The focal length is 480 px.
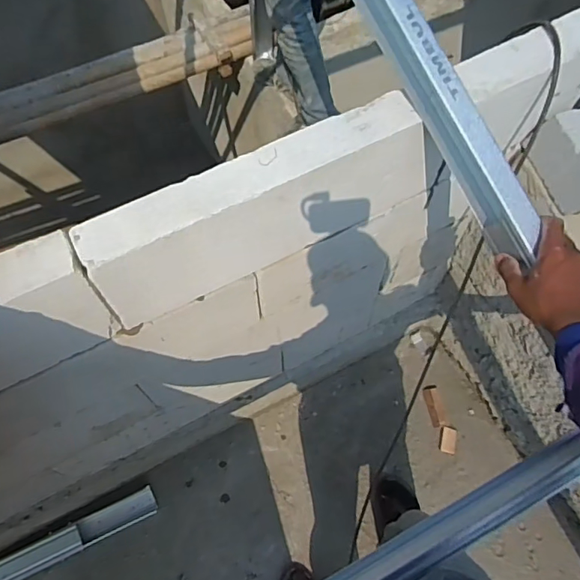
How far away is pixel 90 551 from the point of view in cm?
128.7

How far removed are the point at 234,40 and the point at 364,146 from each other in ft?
5.299

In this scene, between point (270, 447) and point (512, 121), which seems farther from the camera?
point (270, 447)

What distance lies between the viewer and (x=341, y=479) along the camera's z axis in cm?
140.4

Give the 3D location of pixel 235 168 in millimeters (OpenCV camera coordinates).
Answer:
(-76, -166, 670)

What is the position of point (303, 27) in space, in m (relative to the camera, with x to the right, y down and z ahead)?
(0.038, -0.769, 1.447)

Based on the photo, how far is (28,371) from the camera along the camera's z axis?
71.9 centimetres

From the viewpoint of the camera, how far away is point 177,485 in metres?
1.387

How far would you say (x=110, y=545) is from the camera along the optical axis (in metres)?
1.301

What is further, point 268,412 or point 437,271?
point 268,412

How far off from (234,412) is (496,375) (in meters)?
0.720

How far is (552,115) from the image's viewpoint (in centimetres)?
85.8

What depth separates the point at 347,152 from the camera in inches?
26.81

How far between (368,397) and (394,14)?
1.061 m

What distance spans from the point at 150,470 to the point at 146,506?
0.315 ft

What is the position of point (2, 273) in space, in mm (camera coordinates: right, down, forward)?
(-359, -21, 591)

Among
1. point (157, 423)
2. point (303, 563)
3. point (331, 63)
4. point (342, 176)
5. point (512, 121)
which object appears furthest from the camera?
point (331, 63)

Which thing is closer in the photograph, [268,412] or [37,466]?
[37,466]

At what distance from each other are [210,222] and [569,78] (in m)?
0.651

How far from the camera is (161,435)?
121.2cm

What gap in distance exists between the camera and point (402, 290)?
1301mm

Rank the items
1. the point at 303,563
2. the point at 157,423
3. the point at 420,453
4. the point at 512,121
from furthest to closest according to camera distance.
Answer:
the point at 420,453 → the point at 303,563 → the point at 157,423 → the point at 512,121

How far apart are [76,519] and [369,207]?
116.8 centimetres
